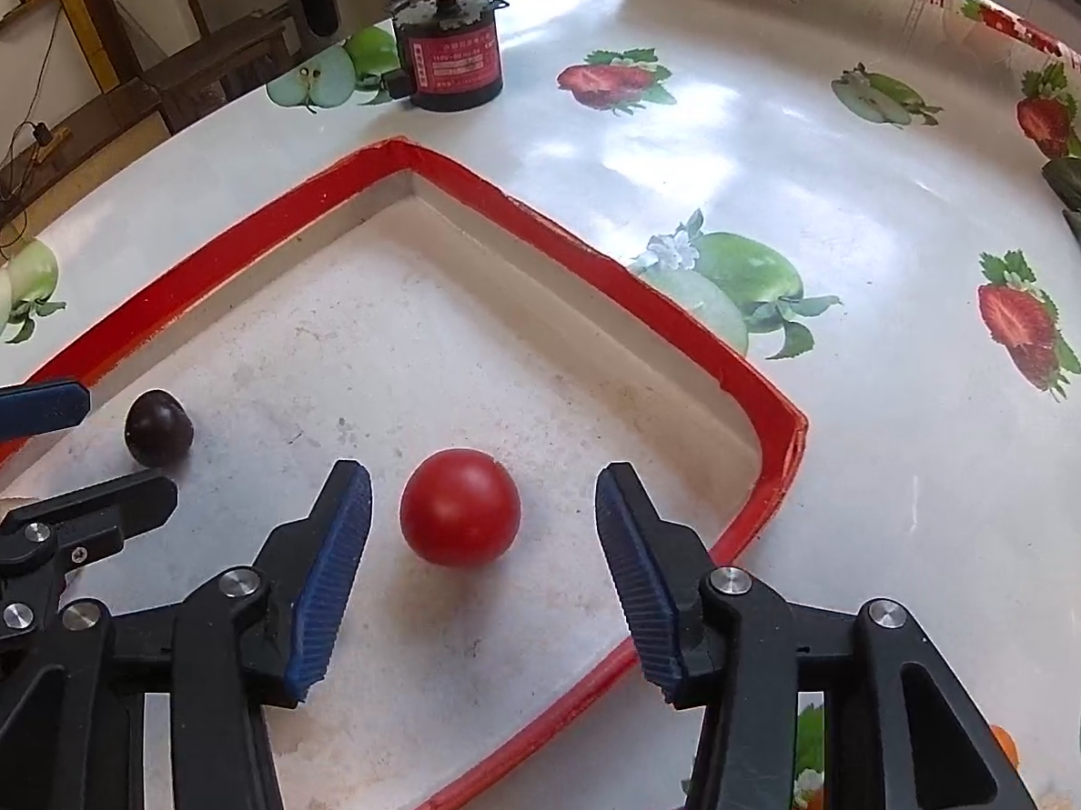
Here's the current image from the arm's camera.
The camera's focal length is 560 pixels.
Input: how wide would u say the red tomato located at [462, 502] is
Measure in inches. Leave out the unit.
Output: 1.2
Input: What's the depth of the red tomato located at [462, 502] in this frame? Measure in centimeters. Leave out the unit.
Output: 13.4
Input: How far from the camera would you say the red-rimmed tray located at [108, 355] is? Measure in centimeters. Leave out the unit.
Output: 19.4
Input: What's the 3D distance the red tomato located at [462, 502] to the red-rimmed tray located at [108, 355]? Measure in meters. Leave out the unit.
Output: 0.164
